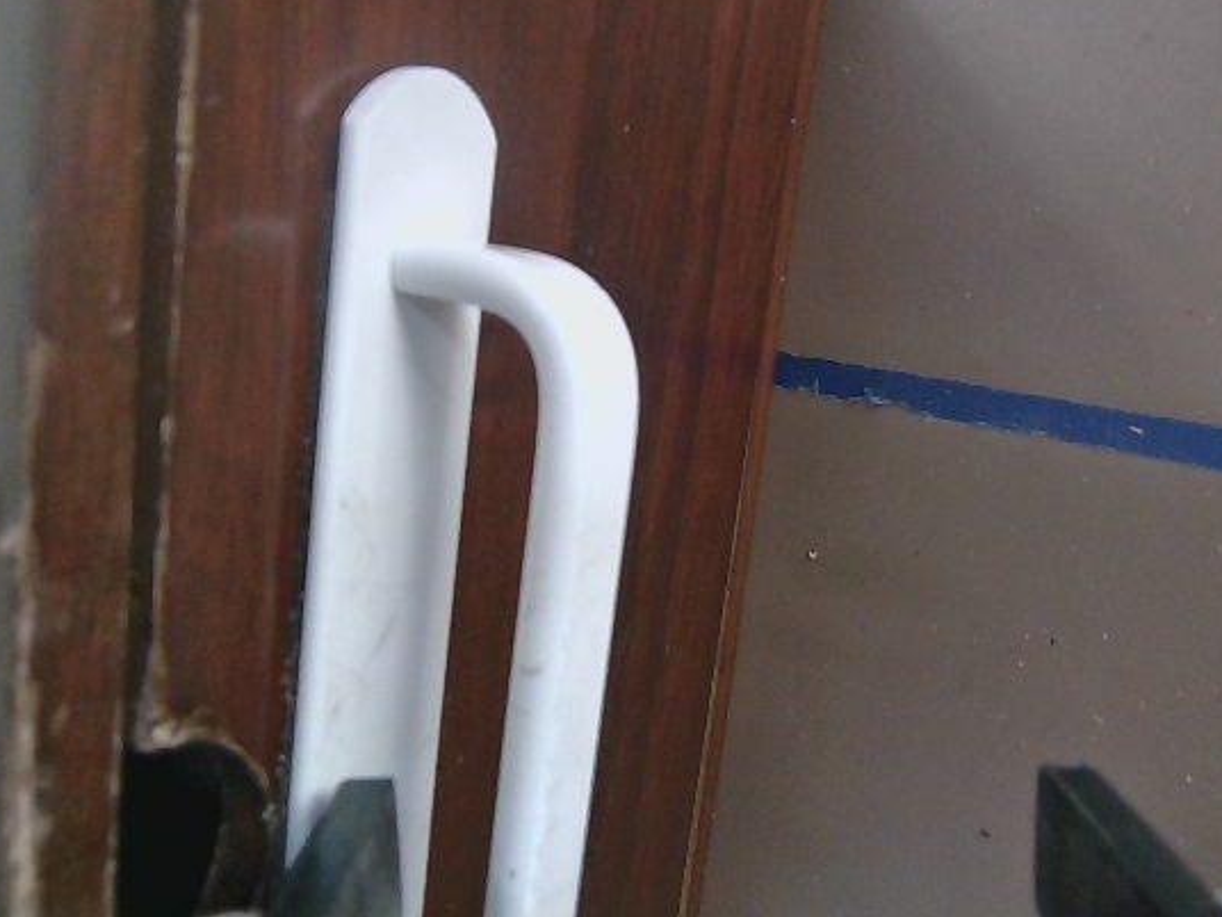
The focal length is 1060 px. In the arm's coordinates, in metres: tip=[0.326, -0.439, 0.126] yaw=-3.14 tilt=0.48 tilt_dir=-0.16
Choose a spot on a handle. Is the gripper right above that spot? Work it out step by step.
Handle: pixel (416, 270)
Where the gripper would land: (909, 619)
Error right in the picture ≈ -0.021 m
Error up in the picture ≈ 0.077 m
Picture right, in the arm's axes = (cos(yaw), sin(yaw)) = (cos(-3.14), sin(-3.14)) = (-1.000, -0.002)
Picture up, in the arm's axes = (-sin(yaw), cos(yaw)) = (0.002, -1.000)
Move = error right × picture right + error up × picture up = -0.021 × (-1.000, -0.002) + 0.077 × (0.002, -1.000) = (0.021, -0.077) m
Goal = tip + move = (0.326, -0.439) + (0.021, -0.077) = (0.347, -0.516) m
Length of the move = √(0.021² + (-0.077)²) = 0.080 m
Lined up (within 0.02 m)? 0.080 ≥ 0.02, so no
